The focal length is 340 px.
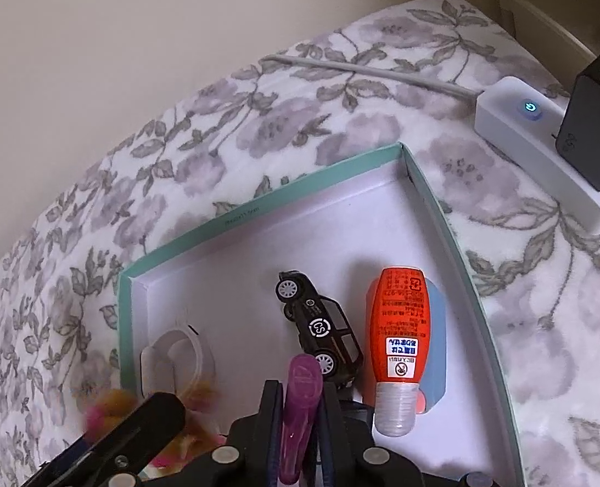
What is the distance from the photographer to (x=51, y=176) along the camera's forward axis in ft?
1.388

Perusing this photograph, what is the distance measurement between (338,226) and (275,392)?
0.135 metres

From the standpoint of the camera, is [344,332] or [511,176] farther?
[511,176]

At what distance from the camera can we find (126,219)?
320 mm

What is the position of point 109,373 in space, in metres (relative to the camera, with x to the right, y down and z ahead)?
(-0.173, 0.111, 0.252)

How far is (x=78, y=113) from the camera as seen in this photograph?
363 mm

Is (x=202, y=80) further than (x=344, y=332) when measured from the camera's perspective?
Yes

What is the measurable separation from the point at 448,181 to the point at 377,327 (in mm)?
119

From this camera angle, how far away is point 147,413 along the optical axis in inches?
4.31

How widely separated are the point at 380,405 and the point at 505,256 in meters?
0.115

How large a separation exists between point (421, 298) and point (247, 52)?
1.137 feet

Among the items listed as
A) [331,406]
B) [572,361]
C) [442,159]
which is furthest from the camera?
[442,159]

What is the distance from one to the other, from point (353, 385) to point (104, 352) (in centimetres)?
23.2

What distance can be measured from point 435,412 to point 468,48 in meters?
0.306

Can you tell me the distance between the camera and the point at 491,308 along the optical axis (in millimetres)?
165

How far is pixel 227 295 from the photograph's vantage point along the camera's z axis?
230 mm

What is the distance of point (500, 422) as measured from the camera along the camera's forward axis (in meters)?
0.131

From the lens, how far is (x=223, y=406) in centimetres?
19.7

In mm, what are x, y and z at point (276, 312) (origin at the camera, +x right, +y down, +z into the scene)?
(-15, 44, 210)

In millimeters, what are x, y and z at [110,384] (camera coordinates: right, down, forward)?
(-170, 119, 247)

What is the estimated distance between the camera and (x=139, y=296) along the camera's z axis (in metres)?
0.256

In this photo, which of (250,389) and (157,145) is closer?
(250,389)

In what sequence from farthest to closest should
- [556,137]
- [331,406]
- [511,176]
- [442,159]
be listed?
[442,159], [511,176], [556,137], [331,406]
